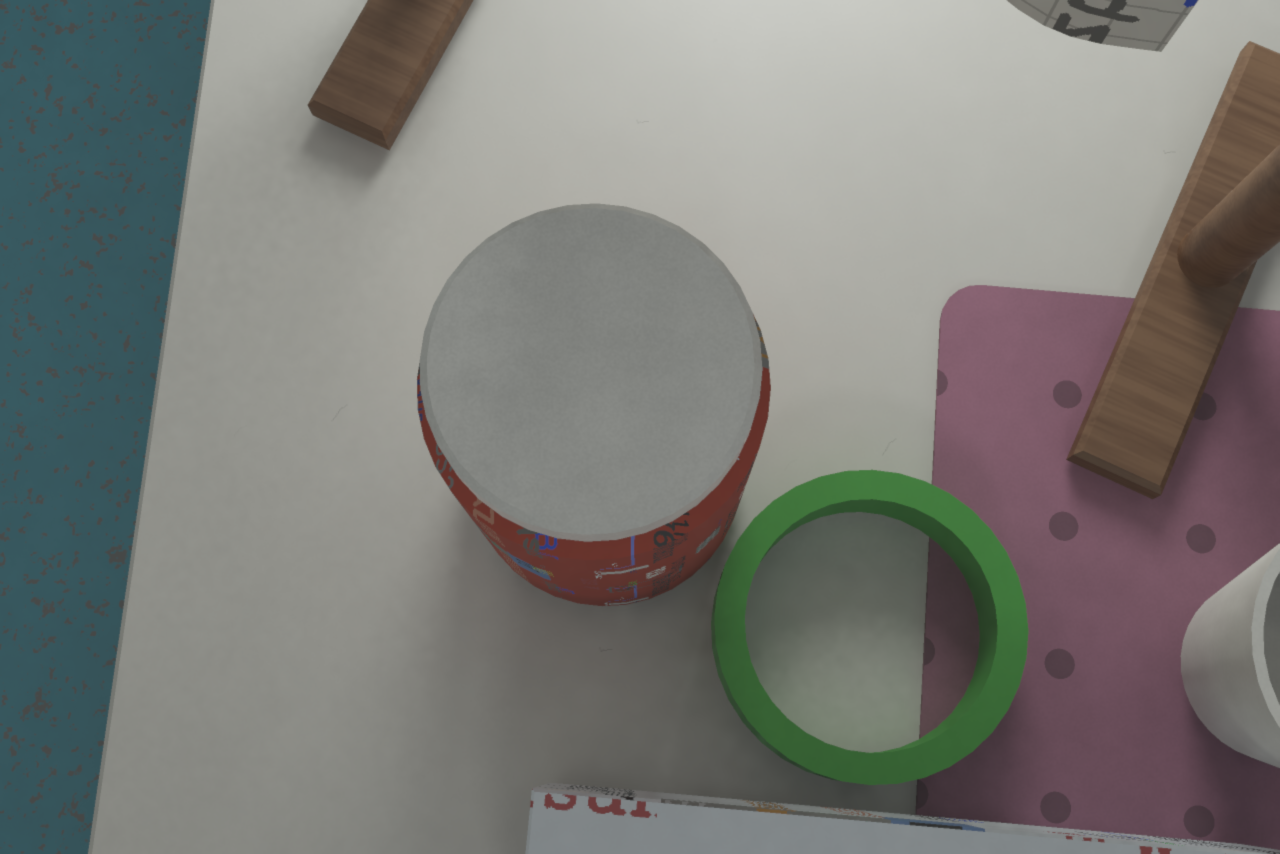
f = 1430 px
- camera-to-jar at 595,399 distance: 33.4 cm
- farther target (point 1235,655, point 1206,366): point 1206,366
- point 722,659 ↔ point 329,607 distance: 12.9 cm
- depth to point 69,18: 119.8 cm
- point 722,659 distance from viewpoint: 42.9 cm
